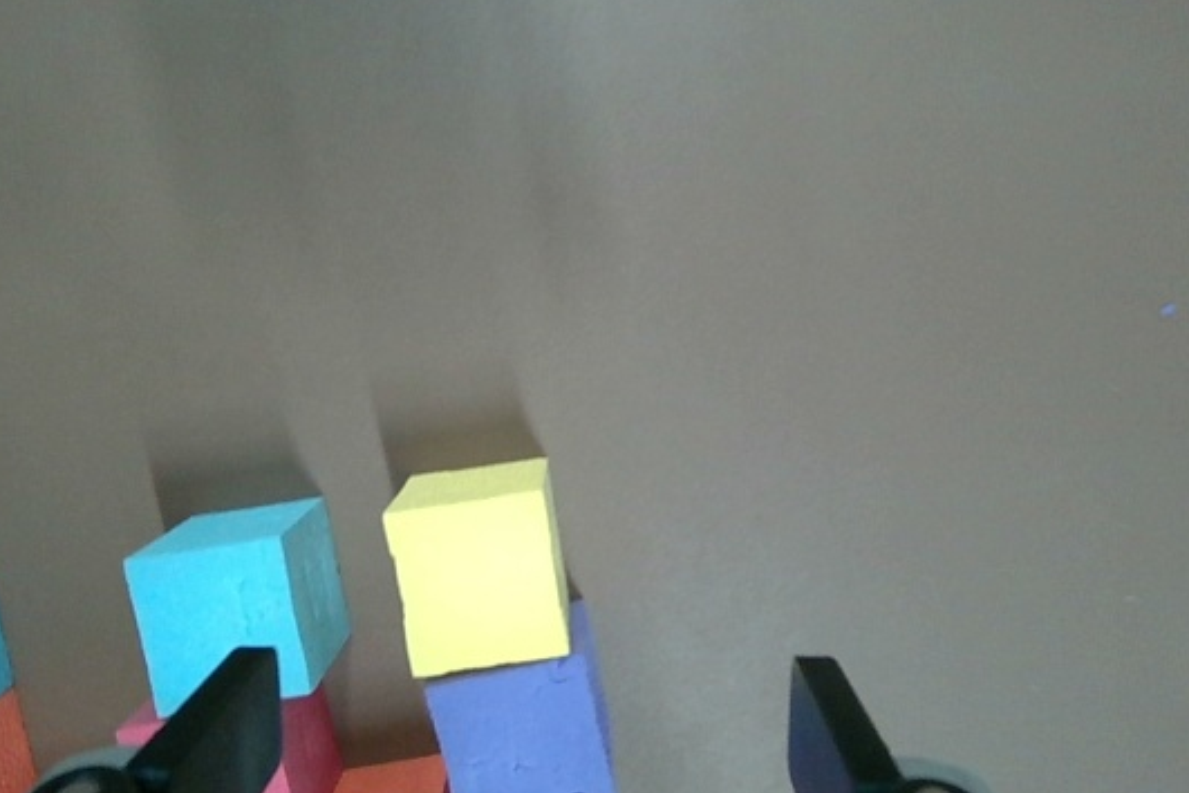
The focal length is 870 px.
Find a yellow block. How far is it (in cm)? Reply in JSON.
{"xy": [473, 536], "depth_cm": 31.1}
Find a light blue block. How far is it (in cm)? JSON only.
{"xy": [249, 576], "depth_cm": 31.3}
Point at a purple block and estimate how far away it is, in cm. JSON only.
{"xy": [522, 731], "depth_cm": 32.2}
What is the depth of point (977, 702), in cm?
38.6
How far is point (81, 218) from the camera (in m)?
0.36
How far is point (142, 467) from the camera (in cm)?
36.7
